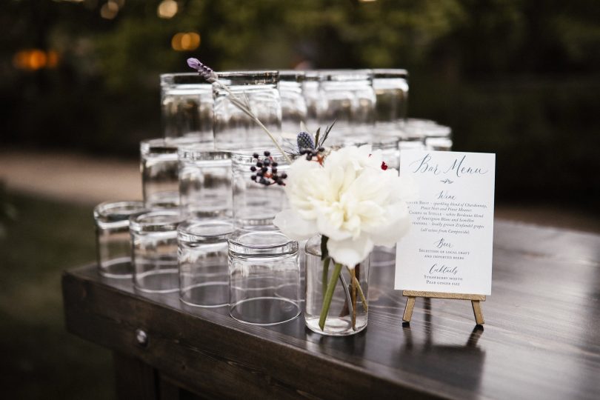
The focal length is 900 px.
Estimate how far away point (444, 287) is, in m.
1.110
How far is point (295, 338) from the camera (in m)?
1.080
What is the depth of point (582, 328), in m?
1.117
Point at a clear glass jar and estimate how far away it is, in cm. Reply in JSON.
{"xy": [341, 296], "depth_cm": 116.0}
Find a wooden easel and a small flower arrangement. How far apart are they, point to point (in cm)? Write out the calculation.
Wooden easel: at (443, 295), depth ≈ 111.3 cm
Small flower arrangement: at (334, 198), depth ≈ 98.9 cm
Offset across the image ≈ 18.3 cm
Depth offset = 111.3 − 98.9 = 12.4 cm
Distance = √(offset across the image² + depth offset²) = √(18.3² + 12.4²) = 22.1 cm
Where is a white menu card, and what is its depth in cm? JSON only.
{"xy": [448, 223], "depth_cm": 110.7}
